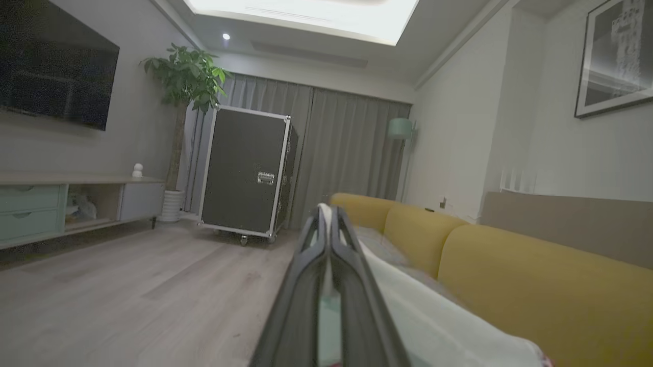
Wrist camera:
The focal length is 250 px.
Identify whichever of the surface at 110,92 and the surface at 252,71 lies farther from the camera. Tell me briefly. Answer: The surface at 252,71 is further away.
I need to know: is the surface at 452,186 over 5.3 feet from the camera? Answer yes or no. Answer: yes
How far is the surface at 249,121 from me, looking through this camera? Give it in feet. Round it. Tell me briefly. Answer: It's roughly 8 feet from the lens.
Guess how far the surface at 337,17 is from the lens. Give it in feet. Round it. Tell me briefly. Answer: Roughly 8 feet.
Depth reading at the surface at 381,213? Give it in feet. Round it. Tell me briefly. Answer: Roughly 9 feet.
